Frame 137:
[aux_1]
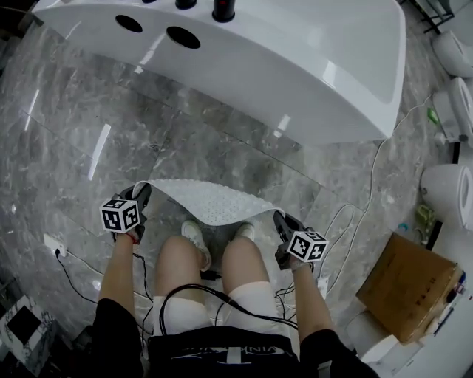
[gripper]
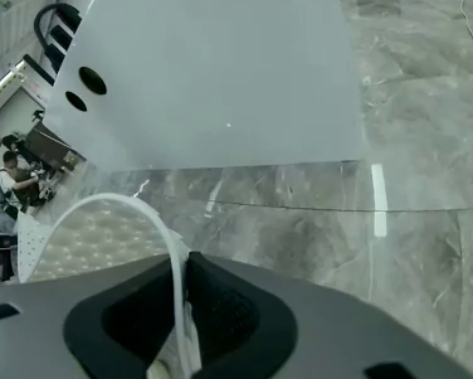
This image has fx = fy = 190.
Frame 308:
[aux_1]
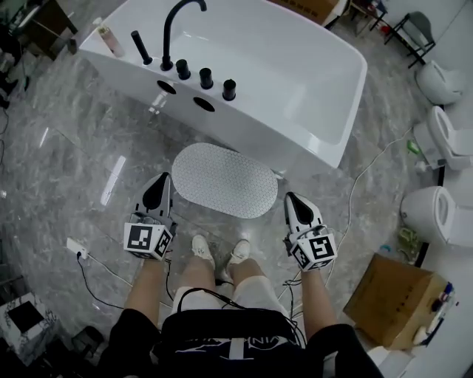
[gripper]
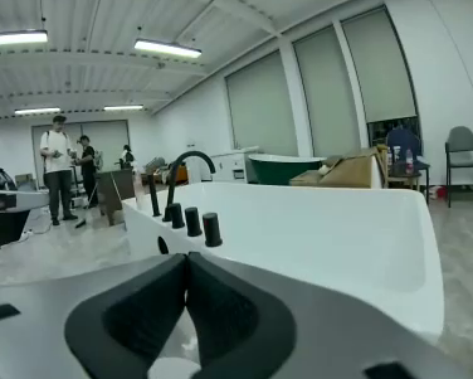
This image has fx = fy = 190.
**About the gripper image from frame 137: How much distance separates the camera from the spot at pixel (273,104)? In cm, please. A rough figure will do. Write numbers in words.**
Thirty-six centimetres

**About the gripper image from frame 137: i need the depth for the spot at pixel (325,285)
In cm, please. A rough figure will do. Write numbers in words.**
Thirty-five centimetres

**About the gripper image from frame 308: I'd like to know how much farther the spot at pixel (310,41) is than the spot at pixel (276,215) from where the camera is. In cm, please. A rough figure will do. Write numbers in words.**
Two hundred one centimetres

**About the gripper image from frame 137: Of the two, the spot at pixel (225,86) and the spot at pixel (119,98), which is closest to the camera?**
The spot at pixel (225,86)

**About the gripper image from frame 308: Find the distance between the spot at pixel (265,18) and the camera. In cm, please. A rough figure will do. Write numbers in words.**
Two hundred forty-four centimetres

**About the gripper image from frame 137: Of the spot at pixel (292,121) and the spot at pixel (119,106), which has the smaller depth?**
The spot at pixel (292,121)

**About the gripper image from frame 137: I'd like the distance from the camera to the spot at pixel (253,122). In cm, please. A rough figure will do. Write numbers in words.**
Forty-two centimetres

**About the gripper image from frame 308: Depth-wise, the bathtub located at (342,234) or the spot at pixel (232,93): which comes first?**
The bathtub located at (342,234)

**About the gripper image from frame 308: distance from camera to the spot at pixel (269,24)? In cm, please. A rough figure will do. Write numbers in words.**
Two hundred fifty-seven centimetres

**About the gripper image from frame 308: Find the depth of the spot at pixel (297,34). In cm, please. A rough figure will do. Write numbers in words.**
Two hundred seventy-two centimetres

